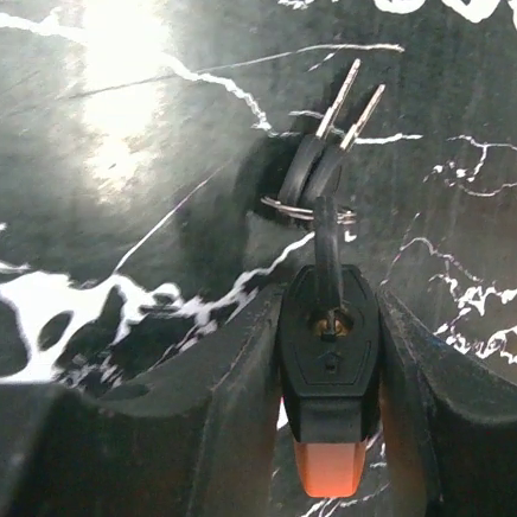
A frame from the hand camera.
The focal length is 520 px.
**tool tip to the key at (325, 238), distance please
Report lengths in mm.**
30 millimetres

